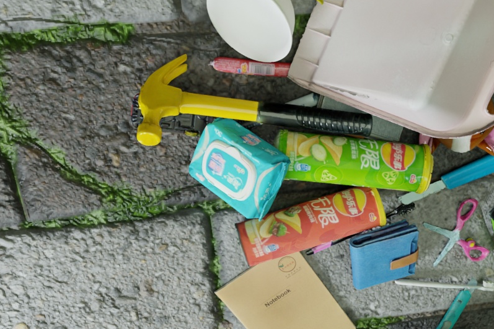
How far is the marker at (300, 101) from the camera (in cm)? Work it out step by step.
Opposite edges: (242, 124), (319, 97)
Actual size across the view ≈ 11.5 cm
Size in pixels = √((319 - 242)² + (124 - 97)²) = 82 px
Focal length ≈ 570 px
Distance from the camera = focal length × actual size / size in pixels = 570 × 11.5 / 82 = 79.9 cm
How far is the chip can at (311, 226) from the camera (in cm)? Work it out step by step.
Opposite edges: (242, 246), (382, 201)
Actual size across the view ≈ 21.8 cm
Size in pixels = √((382 - 242)² + (246 - 201)²) = 147 px
Distance from the camera = focal length × actual size / size in pixels = 570 × 21.8 / 147 = 84.5 cm
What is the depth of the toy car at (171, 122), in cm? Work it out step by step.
Opposite edges: (131, 108), (202, 132)
Actual size across the view ≈ 10.1 cm
Size in pixels = √((202 - 131)² + (132 - 108)²) = 75 px
Distance from the camera = focal length × actual size / size in pixels = 570 × 10.1 / 75 = 76.8 cm
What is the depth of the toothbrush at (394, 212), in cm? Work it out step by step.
Opposite edges: (305, 252), (414, 204)
Actual size across the view ≈ 18.8 cm
Size in pixels = √((414 - 305)² + (252 - 204)²) = 119 px
Distance from the camera = focal length × actual size / size in pixels = 570 × 18.8 / 119 = 90.1 cm
